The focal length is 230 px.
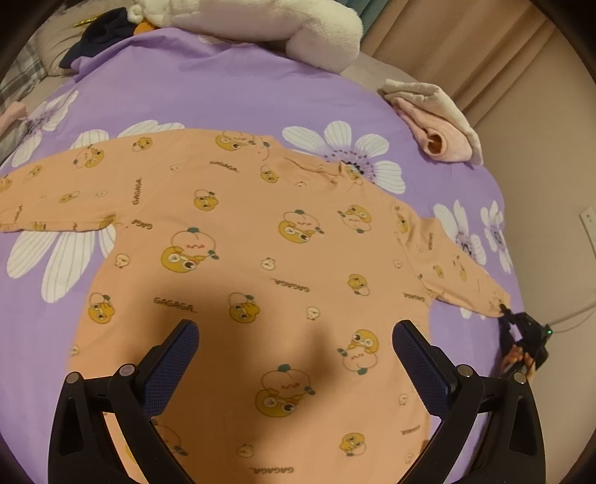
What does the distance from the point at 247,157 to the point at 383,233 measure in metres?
0.194

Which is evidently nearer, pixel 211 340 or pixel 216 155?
pixel 211 340

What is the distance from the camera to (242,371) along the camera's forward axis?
15.3cm

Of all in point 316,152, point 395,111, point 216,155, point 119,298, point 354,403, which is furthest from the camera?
point 395,111

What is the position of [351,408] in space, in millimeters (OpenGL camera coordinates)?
(48, -134, -165)

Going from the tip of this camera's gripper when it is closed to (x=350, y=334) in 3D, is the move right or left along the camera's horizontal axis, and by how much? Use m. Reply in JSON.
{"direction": "right", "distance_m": 0.049}

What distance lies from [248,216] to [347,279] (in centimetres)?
11.4

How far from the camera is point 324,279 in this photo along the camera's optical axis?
21.4cm

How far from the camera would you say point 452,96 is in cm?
85.0

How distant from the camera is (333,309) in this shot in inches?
8.05

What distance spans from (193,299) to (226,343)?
42 millimetres

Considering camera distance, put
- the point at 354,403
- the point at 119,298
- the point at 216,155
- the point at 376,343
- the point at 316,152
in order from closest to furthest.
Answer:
the point at 119,298
the point at 354,403
the point at 376,343
the point at 216,155
the point at 316,152

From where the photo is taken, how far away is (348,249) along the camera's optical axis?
0.242 metres

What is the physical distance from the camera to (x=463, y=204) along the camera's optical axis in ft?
1.401

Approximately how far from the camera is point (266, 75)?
0.319 meters

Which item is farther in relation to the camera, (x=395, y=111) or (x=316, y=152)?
(x=395, y=111)

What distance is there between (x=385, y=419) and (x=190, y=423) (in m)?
0.172

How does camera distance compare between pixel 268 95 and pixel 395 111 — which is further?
pixel 395 111

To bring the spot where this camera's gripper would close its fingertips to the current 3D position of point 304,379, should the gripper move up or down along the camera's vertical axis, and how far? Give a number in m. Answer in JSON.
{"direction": "down", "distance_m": 0.065}

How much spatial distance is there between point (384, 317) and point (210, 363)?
17.3cm

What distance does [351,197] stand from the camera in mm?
289

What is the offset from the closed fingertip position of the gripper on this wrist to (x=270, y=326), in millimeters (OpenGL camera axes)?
(-21, -21, -46)

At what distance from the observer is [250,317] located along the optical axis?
17.3 cm

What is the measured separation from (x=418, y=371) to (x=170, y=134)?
32.1 centimetres

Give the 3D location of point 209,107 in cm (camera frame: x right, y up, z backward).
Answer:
(-13.2, 22.3, -27.4)

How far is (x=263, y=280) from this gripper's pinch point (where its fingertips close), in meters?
0.066

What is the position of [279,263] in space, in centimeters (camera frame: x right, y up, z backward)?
(-1.5, -0.7, -20.2)
